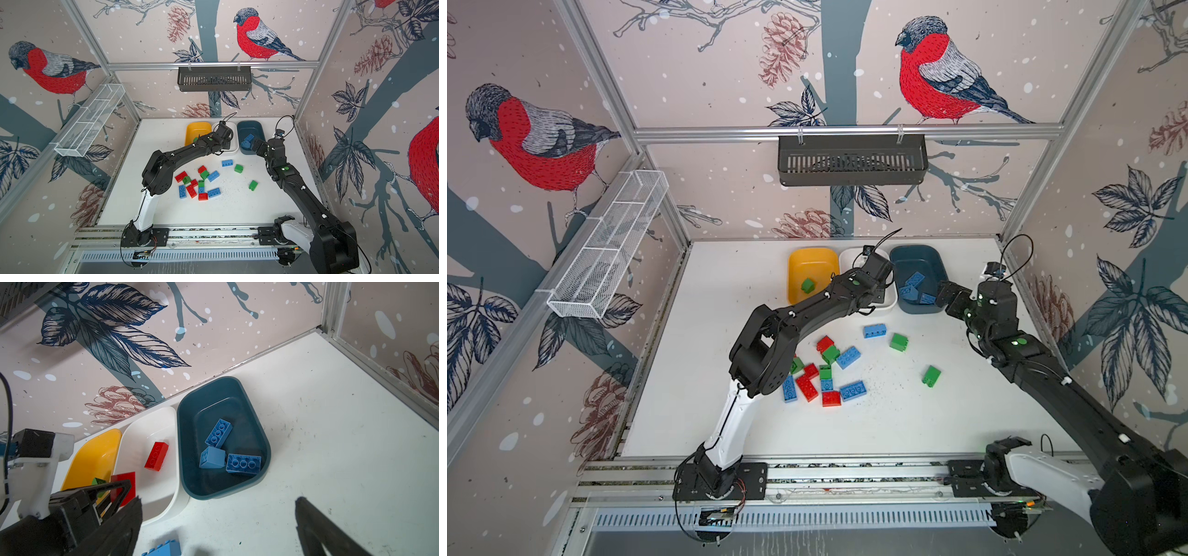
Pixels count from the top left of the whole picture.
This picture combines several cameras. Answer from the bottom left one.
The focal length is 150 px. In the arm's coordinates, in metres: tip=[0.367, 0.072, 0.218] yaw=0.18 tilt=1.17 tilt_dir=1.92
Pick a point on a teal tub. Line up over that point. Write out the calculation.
Teal tub: pixel (213, 393)
Spot straight below the gripper: (266, 529)
Error right in the image ~ -0.074 m
Error up in the image ~ 0.274 m
Image right, in the arm's axes = (cos(yaw), sin(yaw)) = (cos(0.18), sin(0.18)) = (0.984, 0.179)
Image up, in the arm's axes = (-sin(yaw), cos(yaw)) = (-0.179, 0.984)
Move = error right * image right + error up * image up = -0.074 * (0.984, 0.179) + 0.274 * (-0.179, 0.984) = (-0.122, 0.256) m
New position = tip + move = (0.367, 0.072) + (-0.122, 0.256) = (0.245, 0.328) m
Distance to move = sqrt((-0.122)**2 + 0.256**2) = 0.284 m
Lined up already (within 0.02 m)? 0.284 >= 0.02, so no
